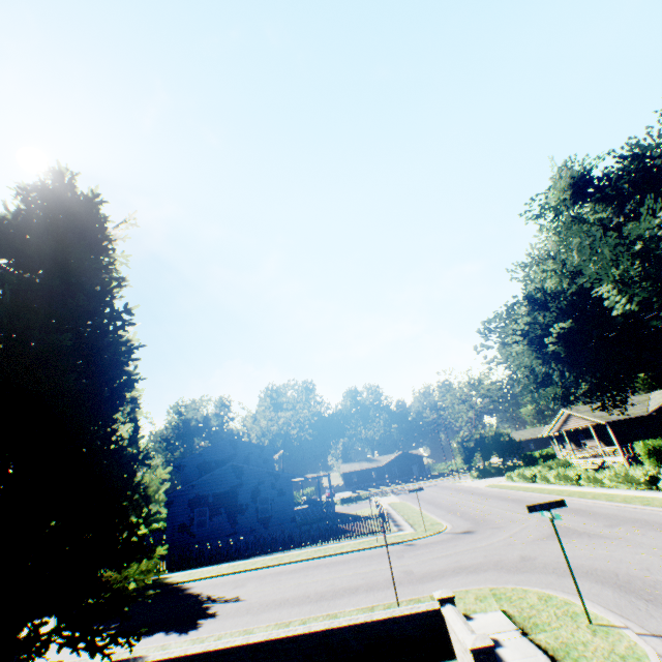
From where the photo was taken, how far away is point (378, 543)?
19.2 m

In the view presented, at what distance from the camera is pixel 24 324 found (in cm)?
911

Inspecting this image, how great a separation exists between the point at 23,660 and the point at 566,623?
13145mm

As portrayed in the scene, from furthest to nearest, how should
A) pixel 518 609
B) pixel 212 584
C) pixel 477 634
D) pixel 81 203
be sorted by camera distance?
1. pixel 212 584
2. pixel 81 203
3. pixel 518 609
4. pixel 477 634

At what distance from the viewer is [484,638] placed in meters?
5.90

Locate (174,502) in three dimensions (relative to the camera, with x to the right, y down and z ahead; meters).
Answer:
(-12.66, 13.83, 26.73)

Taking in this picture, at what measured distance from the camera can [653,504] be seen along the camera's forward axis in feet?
55.1

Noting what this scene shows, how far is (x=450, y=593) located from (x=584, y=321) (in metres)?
20.9

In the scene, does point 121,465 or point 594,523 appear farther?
point 594,523

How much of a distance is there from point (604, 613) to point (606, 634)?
1.02m

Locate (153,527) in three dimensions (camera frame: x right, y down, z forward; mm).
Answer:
(-27902, 30831, 52062)

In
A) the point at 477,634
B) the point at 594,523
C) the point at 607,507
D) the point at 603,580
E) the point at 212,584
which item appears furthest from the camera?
the point at 607,507

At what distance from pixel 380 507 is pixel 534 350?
18.6m

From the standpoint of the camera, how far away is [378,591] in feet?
39.8

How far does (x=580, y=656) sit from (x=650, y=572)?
17.9 ft

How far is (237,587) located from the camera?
15.9 meters

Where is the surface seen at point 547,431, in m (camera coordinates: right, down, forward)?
(27.84, 12.96, 42.53)

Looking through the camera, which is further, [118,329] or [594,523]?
[594,523]

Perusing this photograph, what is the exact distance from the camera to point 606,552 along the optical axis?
11719 mm

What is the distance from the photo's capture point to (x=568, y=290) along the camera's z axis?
76.2 ft

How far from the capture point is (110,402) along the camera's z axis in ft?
33.5

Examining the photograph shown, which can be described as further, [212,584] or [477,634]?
[212,584]

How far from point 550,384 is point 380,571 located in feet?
76.9
